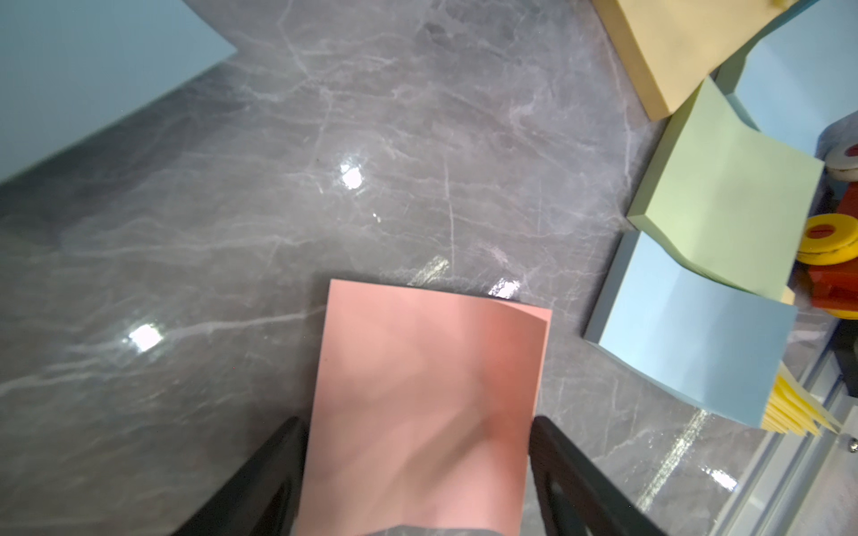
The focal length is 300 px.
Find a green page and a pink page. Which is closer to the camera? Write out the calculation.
Green page: pixel (728, 185), depth ≈ 14.7 cm
Pink page: pixel (430, 363), depth ≈ 10.4 cm
Compare the depths: 10.4 < 14.7
Answer: pink page
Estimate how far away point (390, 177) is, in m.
0.105
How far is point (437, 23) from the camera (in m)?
0.108
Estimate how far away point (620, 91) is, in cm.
13.8
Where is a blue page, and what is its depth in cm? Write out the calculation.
Location: (695, 333)
Opposite edges: (663, 388), (715, 282)
Size in the image = √((715 - 663)² + (388 - 282)²) = 118 px
Physical size ≈ 5.3 cm
Depth = focal length · physical size / size in the image = 300 · 5.3 / 118 = 13.5 cm
